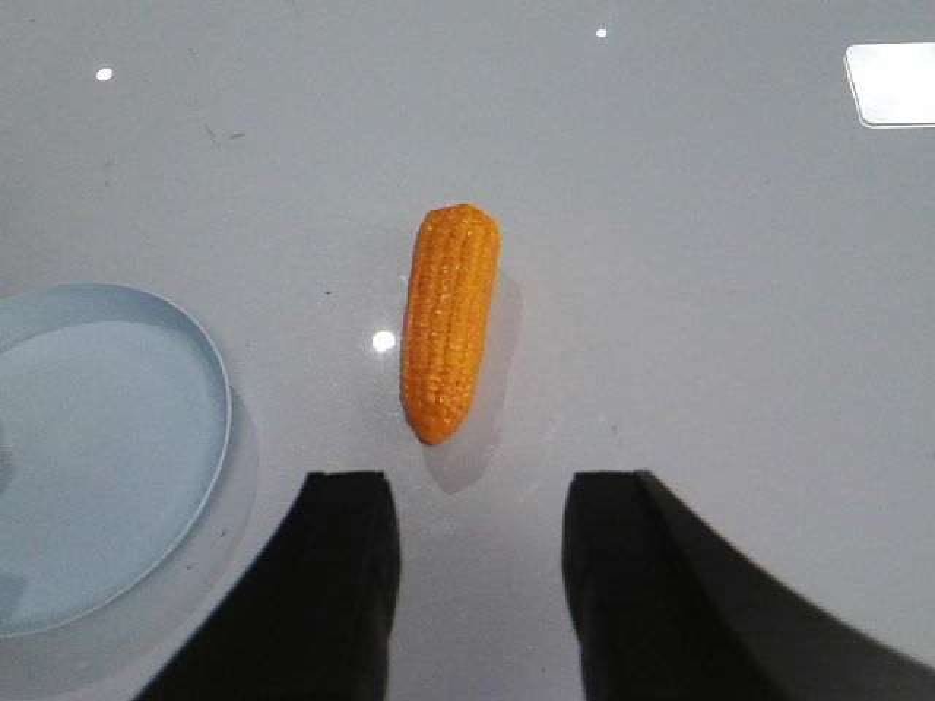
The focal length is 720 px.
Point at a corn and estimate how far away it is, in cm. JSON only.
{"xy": [453, 278], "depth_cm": 37.1}
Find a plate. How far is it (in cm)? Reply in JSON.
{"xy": [114, 390], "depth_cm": 40.8}
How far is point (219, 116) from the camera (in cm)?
51.9
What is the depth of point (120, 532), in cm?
36.4
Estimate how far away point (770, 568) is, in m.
0.322
